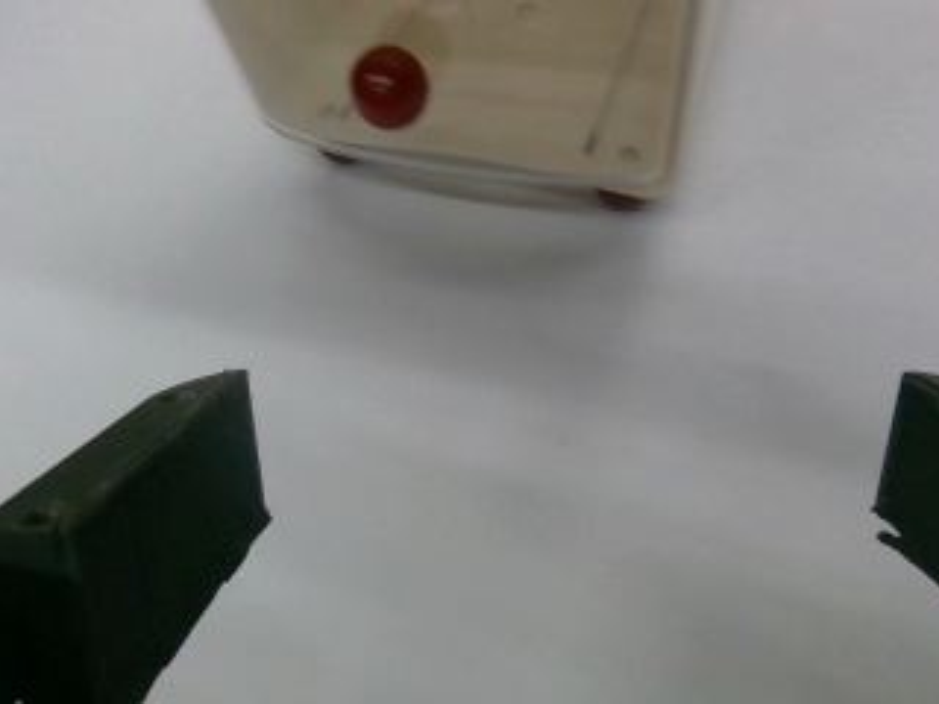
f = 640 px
<question>I need the width of the red knob. Answer in mm.</question>
<answer>approx. 20 millimeters</answer>
<question>If you measured straight from the cabinet @ (x=512, y=101) to the red knob @ (x=388, y=86) with a ruler, what would you get in mm?</question>
<answer>approx. 38 millimeters</answer>
<question>From the camera, how far is the red knob in mm?</question>
<answer>approx. 176 millimeters</answer>
